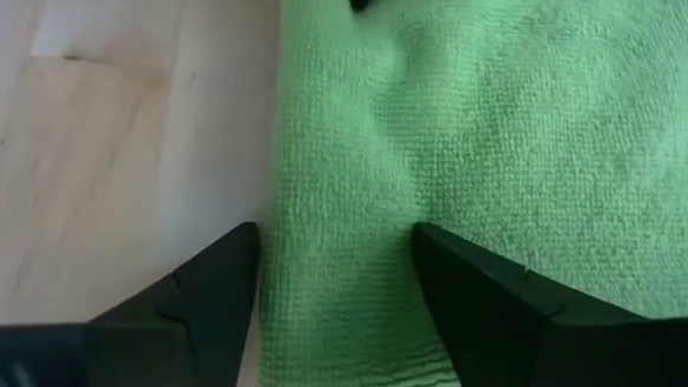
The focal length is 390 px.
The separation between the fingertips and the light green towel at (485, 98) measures 56 mm.
